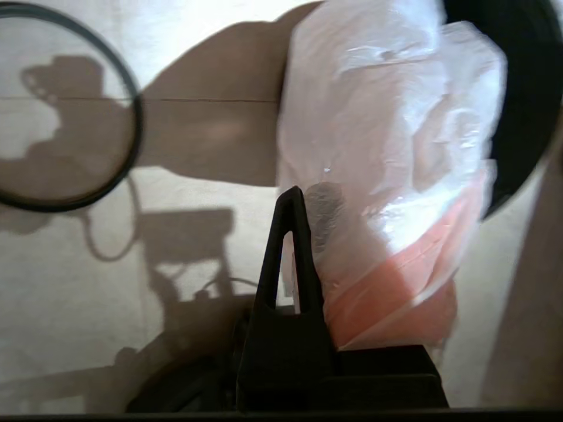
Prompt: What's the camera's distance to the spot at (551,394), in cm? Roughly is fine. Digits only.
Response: 100

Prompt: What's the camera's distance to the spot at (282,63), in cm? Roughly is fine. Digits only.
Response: 55

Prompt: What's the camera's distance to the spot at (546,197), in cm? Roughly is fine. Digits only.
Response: 75

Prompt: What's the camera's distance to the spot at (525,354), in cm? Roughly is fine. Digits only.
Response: 93

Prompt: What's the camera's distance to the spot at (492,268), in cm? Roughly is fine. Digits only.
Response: 82

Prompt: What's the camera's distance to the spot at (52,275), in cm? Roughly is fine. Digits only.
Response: 56

